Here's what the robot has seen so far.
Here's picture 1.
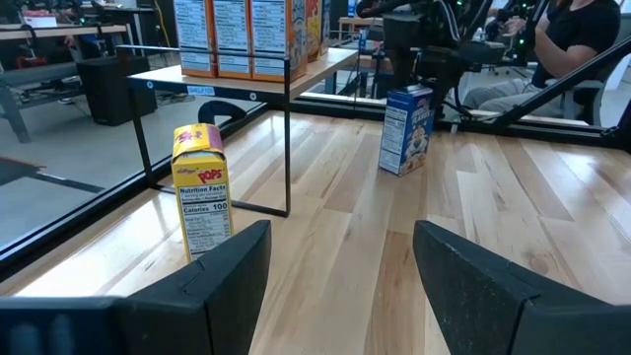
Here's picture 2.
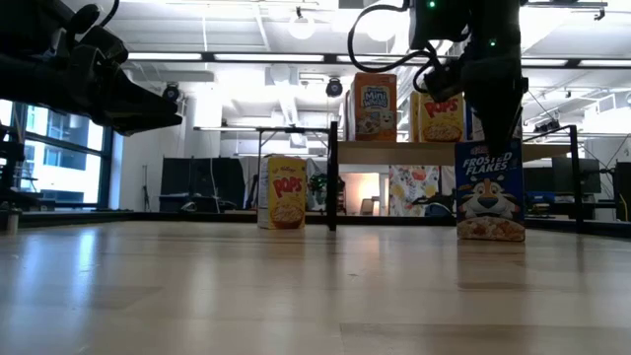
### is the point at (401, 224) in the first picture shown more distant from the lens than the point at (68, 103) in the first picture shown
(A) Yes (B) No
(B)

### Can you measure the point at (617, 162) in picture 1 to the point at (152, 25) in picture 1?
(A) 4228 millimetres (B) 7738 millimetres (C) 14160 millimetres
(A)

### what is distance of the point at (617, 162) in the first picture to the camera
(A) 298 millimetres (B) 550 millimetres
(B)

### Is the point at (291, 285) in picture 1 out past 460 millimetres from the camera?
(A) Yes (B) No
(B)

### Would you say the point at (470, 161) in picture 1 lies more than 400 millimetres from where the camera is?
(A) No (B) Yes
(B)

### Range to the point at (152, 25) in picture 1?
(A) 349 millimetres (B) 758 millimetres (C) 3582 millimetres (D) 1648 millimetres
(C)

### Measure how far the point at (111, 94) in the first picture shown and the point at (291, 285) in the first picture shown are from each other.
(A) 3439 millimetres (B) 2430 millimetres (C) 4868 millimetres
(A)

